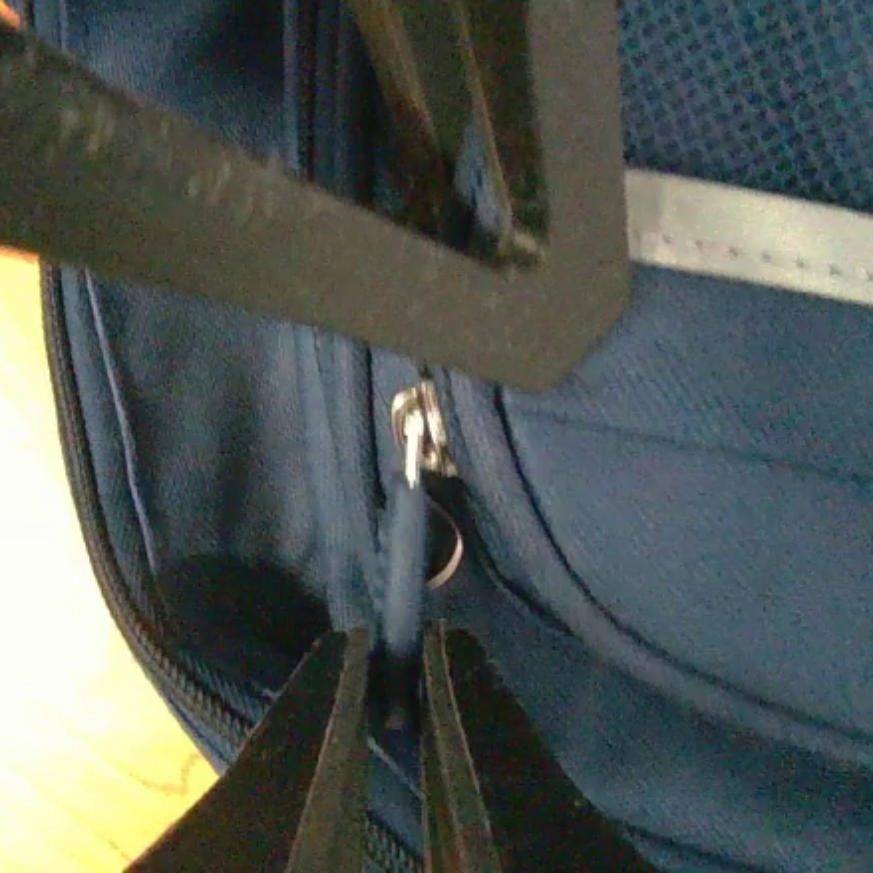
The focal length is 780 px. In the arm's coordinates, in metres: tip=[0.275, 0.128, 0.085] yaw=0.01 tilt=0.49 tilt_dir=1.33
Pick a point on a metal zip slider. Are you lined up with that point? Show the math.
Metal zip slider: pixel (424, 436)
Spot straight below the gripper: (393, 670)
Gap right in the image ≈ 0.004 m
Gap up in the image ≈ 0.029 m
Image right, in the arm's axes = (cos(yaw), sin(yaw)) = (cos(0.01), sin(0.01)) = (1.000, 0.010)
Image up, in the arm's axes = (-sin(yaw), cos(yaw)) = (-0.010, 1.000)
Move = gap right · image right + gap up · image up = 0.004 · (1.000, 0.010) + 0.029 · (-0.010, 1.000) = (0.004, 0.029) m
Goal = tip + move = (0.275, 0.128) + (0.004, 0.029) = (0.279, 0.157) m
Length of the move = √(0.004² + 0.029²) = 0.029 m
Lined up (within 0.02 m)? 0.029 ≥ 0.02, so no
